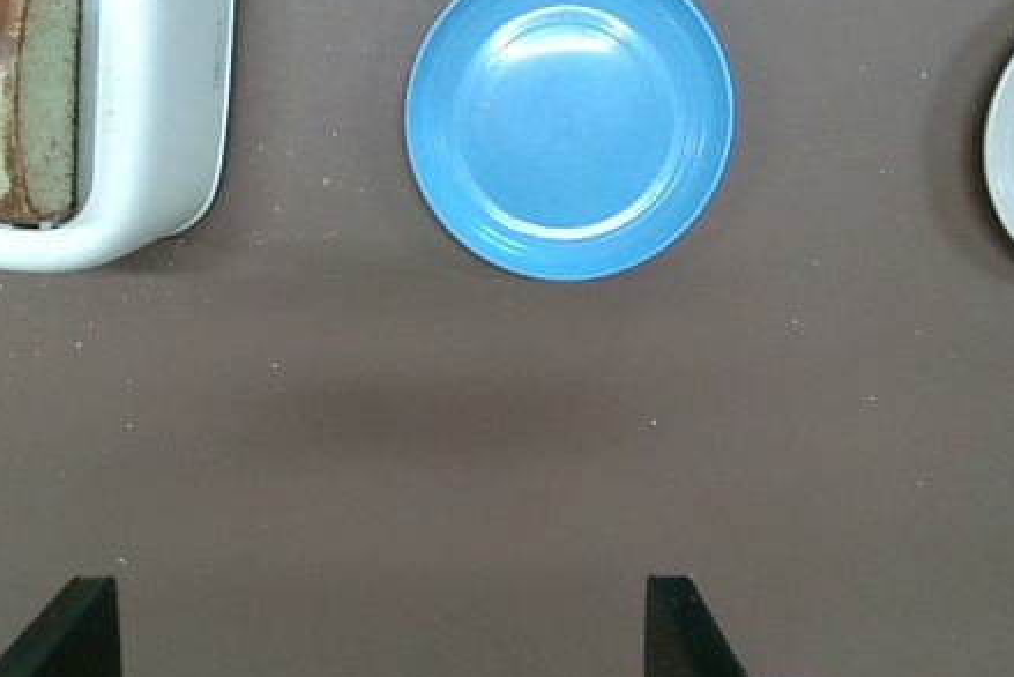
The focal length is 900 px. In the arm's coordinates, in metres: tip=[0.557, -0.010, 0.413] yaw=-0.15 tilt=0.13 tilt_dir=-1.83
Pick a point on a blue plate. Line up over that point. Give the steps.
Blue plate: at (569, 86)
Where the gripper would land: (434, 220)
Gap right in the image ≈ 0.084 m
Gap up in the image ≈ 0.078 m
Image right, in the arm's axes = (cos(yaw), sin(yaw)) = (cos(-0.15), sin(-0.15)) = (0.989, -0.149)
Image up, in the arm's axes = (-sin(yaw), cos(yaw)) = (0.149, 0.989)
Move = gap right · image right + gap up · image up = 0.084 · (0.989, -0.149) + 0.078 · (0.149, 0.989) = (0.095, 0.065) m
Goal = tip + move = (0.557, -0.010) + (0.095, 0.065) = (0.652, 0.055) m
Length of the move = √(0.095² + 0.065²) = 0.115 m
Lined up to begin with (within 0.02 m)? 0.115 ≥ 0.02, so no
